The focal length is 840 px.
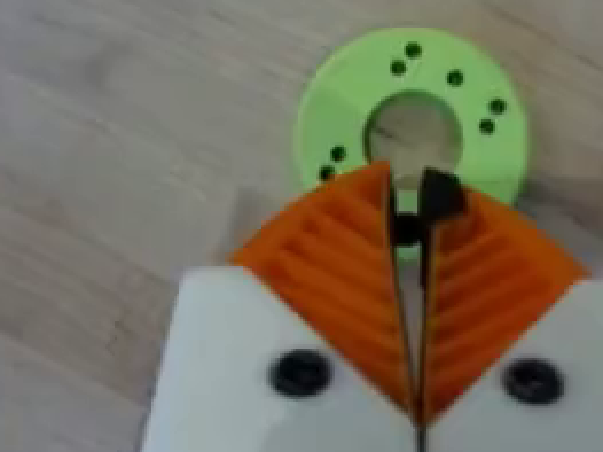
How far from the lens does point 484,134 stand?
30.9 cm

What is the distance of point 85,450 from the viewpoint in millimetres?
334

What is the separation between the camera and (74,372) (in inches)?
13.16

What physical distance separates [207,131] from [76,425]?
12.0cm

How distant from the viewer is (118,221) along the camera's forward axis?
1.095 feet

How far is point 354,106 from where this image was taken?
30.8 centimetres

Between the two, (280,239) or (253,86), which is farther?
(253,86)

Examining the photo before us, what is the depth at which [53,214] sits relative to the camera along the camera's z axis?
0.336 m

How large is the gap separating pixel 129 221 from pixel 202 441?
0.690 ft

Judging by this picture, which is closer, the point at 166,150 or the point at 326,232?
the point at 326,232

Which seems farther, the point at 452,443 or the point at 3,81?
the point at 3,81

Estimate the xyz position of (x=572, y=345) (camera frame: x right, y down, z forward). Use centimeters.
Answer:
(4.8, 2.1, 14.7)

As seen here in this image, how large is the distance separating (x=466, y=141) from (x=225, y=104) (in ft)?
0.314

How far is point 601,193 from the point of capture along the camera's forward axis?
1.046ft

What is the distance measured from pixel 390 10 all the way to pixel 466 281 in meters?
0.188

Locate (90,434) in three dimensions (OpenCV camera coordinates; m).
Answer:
(-0.078, 0.077, 0.333)

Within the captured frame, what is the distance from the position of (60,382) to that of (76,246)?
0.167 feet

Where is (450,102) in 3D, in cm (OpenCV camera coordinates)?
(5.5, -4.6, 30.4)

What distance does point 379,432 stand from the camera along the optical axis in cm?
13.3

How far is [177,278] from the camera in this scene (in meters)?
0.332

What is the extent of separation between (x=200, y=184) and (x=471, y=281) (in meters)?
0.183

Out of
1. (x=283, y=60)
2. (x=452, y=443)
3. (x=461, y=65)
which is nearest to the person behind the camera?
(x=452, y=443)

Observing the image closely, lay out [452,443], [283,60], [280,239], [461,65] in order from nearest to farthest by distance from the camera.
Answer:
[452,443]
[280,239]
[461,65]
[283,60]
